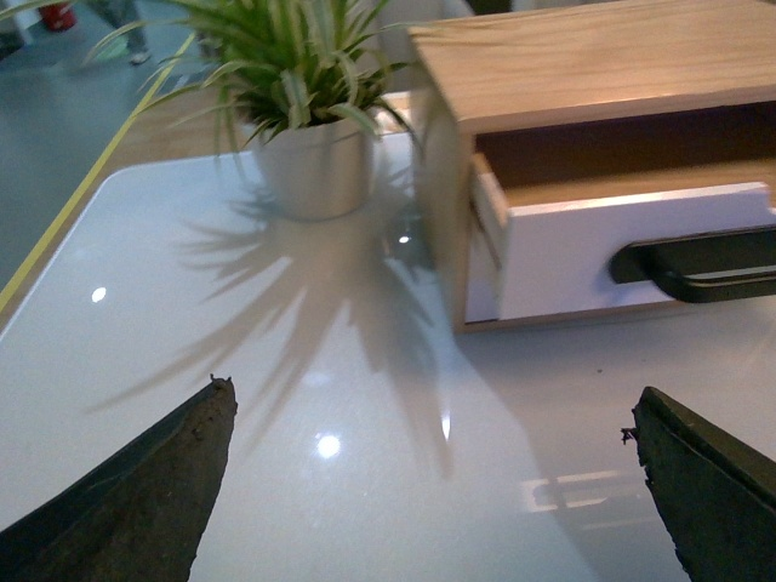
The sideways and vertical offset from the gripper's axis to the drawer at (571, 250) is 9.5 cm to the right and 4.3 cm down.
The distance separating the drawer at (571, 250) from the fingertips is 19.9 cm.
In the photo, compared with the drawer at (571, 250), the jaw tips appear lower.
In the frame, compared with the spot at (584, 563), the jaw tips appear higher.
